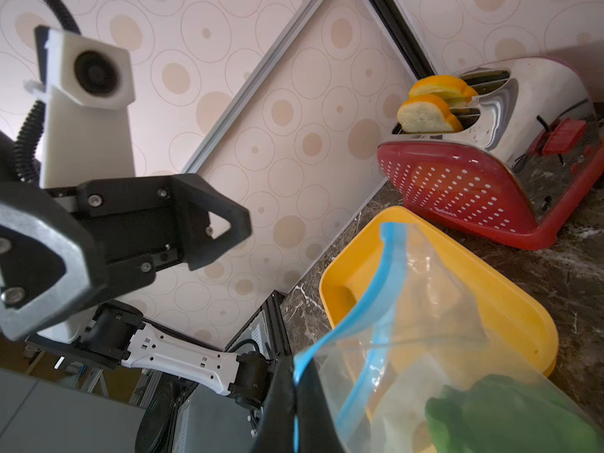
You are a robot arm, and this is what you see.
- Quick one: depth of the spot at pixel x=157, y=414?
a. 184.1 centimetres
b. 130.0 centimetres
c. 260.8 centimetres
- b.
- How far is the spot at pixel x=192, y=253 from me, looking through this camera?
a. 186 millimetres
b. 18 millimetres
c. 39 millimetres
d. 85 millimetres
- a.
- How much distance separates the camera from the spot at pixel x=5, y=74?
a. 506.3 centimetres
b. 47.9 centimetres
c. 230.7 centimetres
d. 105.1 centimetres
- b.
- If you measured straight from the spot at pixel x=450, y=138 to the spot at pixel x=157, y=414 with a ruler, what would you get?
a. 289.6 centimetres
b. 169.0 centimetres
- b.
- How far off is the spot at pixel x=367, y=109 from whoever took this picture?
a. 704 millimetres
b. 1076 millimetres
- a.
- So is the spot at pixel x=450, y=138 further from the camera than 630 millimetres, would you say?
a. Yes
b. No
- b.
